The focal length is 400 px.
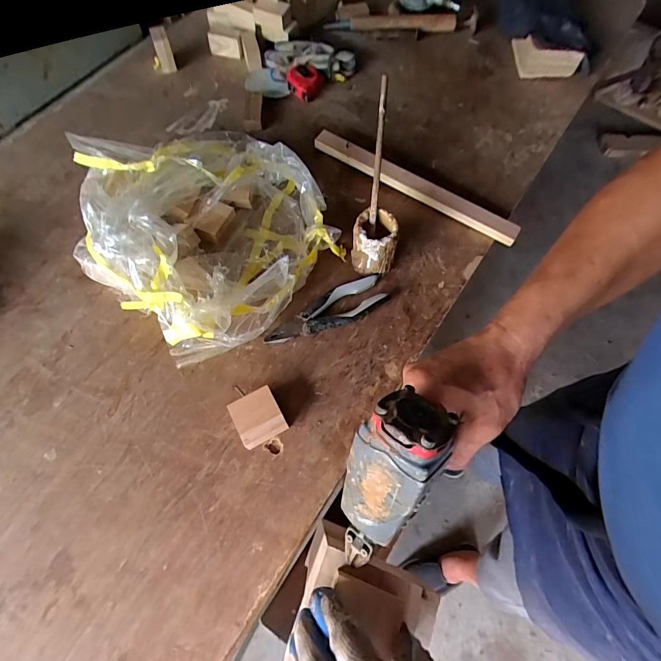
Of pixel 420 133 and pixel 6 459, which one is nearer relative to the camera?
pixel 6 459

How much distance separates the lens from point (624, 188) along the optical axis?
0.339 metres

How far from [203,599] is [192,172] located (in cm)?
56.1

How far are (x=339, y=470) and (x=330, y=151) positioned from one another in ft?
1.724

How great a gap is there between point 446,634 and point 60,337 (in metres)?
1.141

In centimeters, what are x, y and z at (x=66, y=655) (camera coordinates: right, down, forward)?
(-28.9, 35.6, 43.9)

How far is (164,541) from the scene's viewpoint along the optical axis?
48.7 centimetres

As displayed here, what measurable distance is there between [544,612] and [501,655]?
25.85 inches

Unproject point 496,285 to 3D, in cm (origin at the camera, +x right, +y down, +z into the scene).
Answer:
(56.0, -15.2, 135.7)

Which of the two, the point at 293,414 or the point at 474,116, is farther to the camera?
the point at 474,116

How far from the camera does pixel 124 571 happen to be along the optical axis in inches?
18.62

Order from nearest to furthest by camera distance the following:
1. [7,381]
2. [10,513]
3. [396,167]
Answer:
[10,513] → [7,381] → [396,167]

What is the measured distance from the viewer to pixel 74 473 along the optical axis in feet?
1.694

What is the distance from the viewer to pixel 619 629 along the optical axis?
16.10 inches

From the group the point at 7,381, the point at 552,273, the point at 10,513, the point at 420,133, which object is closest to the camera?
the point at 552,273

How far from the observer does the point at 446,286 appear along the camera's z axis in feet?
2.069

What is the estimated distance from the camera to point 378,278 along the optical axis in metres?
0.629

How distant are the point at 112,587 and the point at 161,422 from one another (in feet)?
0.631

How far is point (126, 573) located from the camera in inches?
18.59

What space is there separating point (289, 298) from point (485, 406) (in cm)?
35.8

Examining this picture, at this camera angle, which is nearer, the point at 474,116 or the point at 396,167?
the point at 396,167

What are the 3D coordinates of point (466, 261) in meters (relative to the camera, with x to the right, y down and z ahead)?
(0.218, -0.111, 0.646)

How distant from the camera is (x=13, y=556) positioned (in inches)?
18.78
